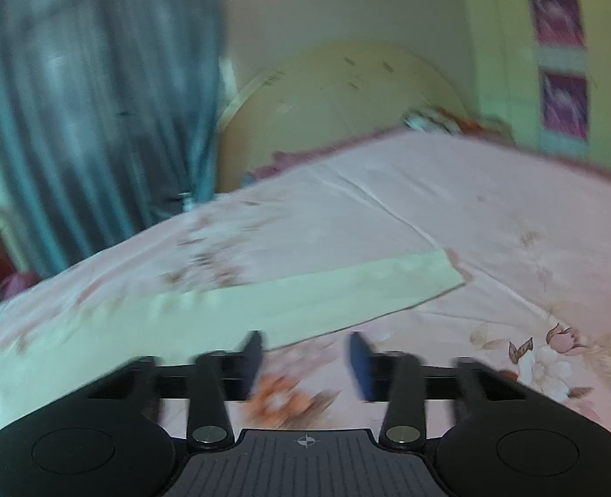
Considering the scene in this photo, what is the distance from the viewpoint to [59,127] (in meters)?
1.197

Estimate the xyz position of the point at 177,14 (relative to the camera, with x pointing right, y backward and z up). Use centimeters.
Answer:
(-62.3, -122.3, 115.0)

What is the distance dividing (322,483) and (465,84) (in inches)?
104.53

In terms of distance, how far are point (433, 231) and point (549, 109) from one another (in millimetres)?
2157

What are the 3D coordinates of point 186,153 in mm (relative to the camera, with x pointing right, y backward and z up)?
(-597, -1539, 480)

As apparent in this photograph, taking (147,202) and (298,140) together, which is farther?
(298,140)

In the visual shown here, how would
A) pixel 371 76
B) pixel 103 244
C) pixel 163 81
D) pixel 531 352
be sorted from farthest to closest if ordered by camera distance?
pixel 371 76, pixel 103 244, pixel 163 81, pixel 531 352

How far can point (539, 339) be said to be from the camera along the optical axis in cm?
22.3

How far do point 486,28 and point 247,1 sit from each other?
172.6 centimetres

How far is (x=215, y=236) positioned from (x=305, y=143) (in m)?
1.354

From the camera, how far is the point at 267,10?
1.400 meters

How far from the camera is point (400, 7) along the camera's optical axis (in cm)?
163.8

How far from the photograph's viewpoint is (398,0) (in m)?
1.614

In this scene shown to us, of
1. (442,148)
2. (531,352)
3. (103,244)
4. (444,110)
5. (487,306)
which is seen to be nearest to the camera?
(531,352)

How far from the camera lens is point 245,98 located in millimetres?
1552

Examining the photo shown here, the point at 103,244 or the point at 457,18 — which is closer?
the point at 103,244

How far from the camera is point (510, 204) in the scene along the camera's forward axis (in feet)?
1.329

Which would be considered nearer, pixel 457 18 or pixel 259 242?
pixel 259 242

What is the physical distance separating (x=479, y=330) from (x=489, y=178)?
13.10 inches

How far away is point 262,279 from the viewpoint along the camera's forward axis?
40.6cm

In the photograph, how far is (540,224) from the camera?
1.150ft

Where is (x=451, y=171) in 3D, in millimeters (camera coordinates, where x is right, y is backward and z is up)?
(260, -535, 139)

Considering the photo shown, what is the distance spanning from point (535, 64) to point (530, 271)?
2245mm
